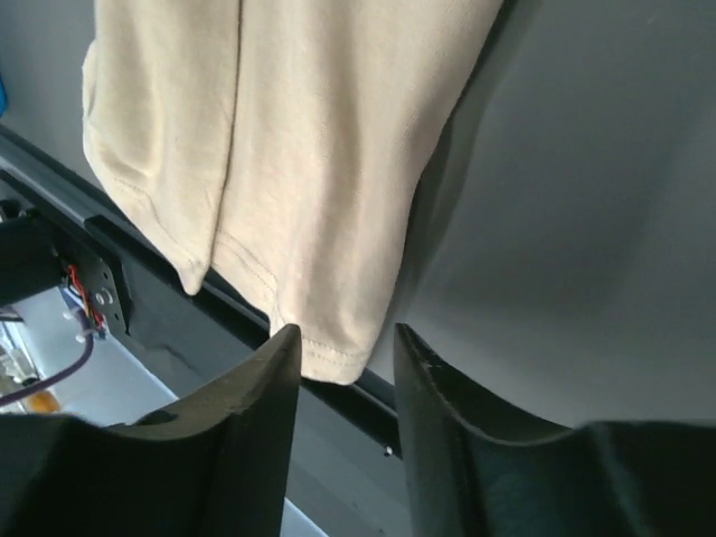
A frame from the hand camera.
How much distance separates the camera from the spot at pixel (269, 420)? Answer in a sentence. The spot at pixel (269, 420) is at a depth of 9.1 cm.
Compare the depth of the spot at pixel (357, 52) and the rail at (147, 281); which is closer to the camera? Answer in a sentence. Of the spot at pixel (357, 52) and the rail at (147, 281), the shallower in depth is the spot at pixel (357, 52).
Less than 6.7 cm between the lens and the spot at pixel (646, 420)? no
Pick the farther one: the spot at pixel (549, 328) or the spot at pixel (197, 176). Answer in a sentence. Given the spot at pixel (549, 328) and the spot at pixel (197, 176), the farther one from the lens is the spot at pixel (197, 176).
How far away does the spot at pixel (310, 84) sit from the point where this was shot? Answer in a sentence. The spot at pixel (310, 84) appears at a camera distance of 14.1 cm.
